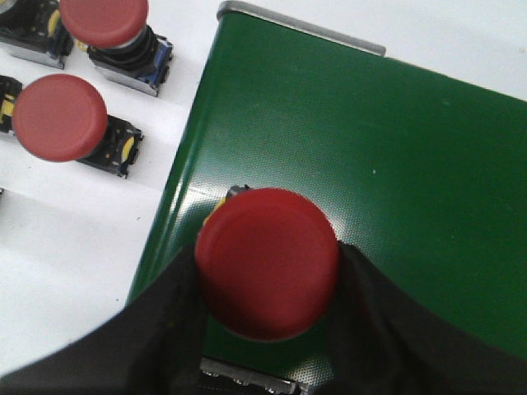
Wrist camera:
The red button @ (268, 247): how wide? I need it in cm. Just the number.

3.8

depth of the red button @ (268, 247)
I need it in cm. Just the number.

10.8

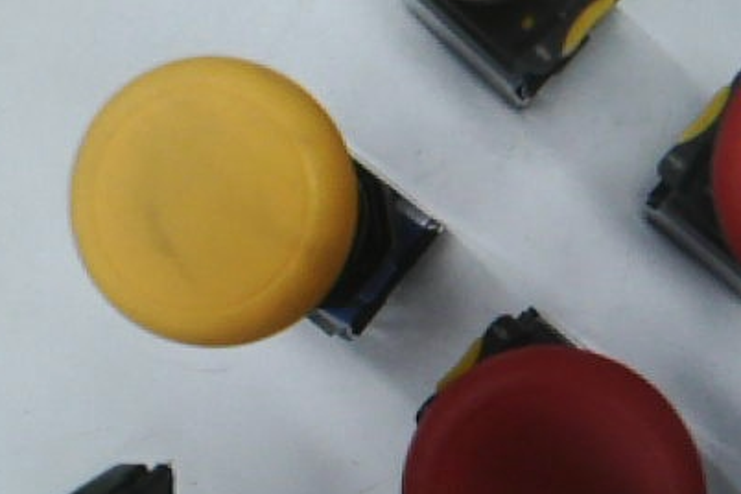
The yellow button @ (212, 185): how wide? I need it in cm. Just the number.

3.7

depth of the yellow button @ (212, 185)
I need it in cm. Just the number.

11.6

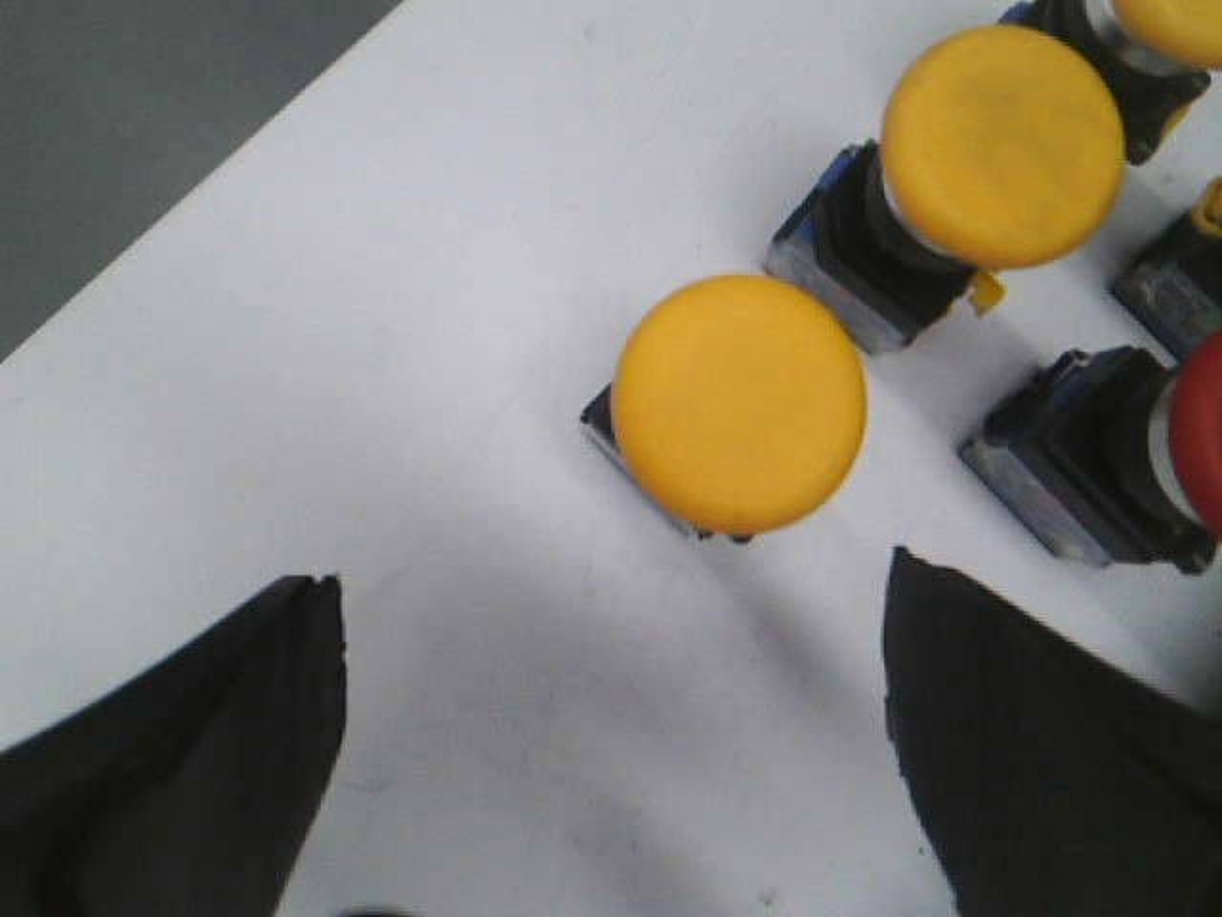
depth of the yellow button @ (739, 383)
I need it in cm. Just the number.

13.9

